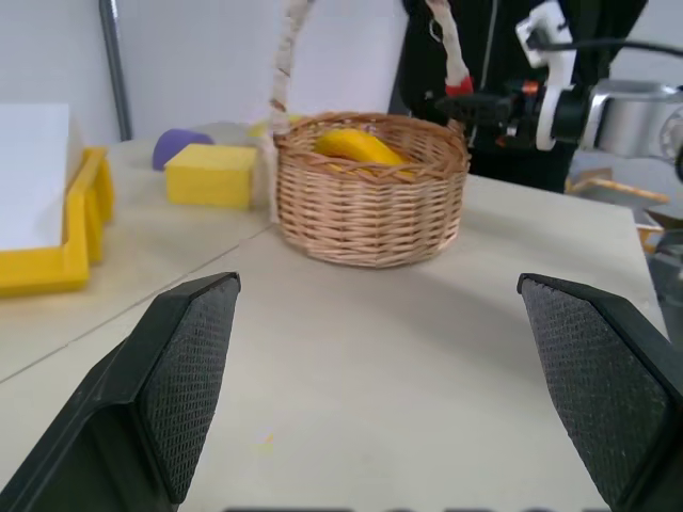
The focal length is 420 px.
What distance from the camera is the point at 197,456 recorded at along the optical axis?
0.249 ft

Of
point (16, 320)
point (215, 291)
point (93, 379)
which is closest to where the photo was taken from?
point (93, 379)

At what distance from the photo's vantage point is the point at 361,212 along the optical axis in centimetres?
37.7

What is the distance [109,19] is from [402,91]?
61.8 centimetres

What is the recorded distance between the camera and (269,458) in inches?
8.72

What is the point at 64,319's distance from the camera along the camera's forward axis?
31.3cm

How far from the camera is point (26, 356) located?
27.7 centimetres

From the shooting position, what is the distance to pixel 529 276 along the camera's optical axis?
0.336 feet

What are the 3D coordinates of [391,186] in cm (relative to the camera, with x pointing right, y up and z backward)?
(4.3, 6.2, -36.7)

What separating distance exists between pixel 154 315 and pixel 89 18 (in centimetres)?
101.5

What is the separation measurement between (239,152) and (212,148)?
0.125ft

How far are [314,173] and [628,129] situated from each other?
0.864 ft

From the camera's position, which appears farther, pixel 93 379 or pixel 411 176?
pixel 411 176

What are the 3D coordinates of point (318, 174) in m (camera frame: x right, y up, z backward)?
(-0.021, 0.074, -0.374)

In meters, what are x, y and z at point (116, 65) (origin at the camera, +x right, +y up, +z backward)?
(-0.481, 0.413, -0.892)

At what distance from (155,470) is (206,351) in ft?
0.075

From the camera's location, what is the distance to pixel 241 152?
57.0cm

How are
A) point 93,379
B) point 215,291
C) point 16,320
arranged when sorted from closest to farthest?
point 93,379 < point 215,291 < point 16,320

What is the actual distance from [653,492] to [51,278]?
38.1 centimetres

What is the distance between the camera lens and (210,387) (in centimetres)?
8.3

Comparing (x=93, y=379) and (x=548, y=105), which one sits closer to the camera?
(x=93, y=379)

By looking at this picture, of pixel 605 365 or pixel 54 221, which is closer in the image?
pixel 605 365

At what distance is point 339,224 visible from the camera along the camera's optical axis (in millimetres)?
386
